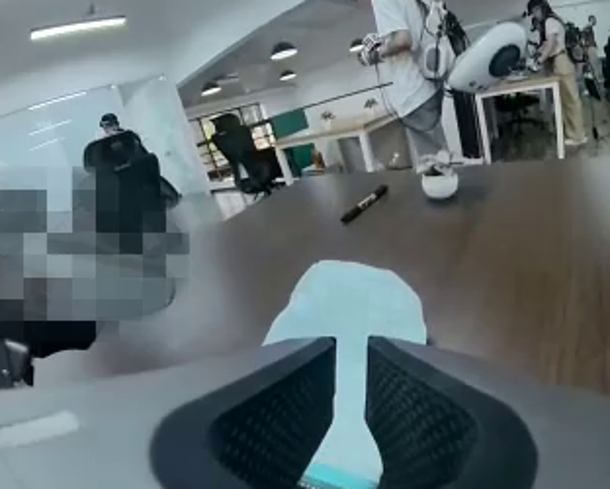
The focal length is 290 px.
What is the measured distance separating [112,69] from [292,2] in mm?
3125

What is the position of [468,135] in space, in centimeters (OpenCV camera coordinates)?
(147.9, -96.4, 229.2)

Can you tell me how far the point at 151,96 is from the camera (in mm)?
4368

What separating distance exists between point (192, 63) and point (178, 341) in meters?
5.05

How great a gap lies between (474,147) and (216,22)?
3.74 m

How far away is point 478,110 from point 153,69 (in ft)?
16.08

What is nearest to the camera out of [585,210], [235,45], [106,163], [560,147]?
[585,210]

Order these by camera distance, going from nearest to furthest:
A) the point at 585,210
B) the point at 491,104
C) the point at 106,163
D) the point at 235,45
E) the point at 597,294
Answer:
the point at 597,294, the point at 585,210, the point at 106,163, the point at 491,104, the point at 235,45

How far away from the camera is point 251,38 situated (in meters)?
3.33

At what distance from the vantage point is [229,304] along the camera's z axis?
15.61 inches

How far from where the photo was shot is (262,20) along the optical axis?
2.92 meters

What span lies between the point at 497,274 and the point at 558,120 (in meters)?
2.65

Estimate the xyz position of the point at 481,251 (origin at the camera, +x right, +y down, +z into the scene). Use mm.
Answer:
(199, 13, 300)

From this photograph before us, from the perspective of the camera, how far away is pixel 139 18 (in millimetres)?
3733

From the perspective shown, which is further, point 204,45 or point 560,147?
point 204,45

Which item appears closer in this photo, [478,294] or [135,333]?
[478,294]

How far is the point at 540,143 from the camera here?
7.720 feet

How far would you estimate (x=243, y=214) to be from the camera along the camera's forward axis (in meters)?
0.76

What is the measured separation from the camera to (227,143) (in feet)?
9.40

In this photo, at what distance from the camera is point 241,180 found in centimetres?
306.8

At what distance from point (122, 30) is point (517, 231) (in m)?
5.70

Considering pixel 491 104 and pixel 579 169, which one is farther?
pixel 491 104

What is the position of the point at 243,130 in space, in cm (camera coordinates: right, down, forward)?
(-64.3, -112.5, 281.5)
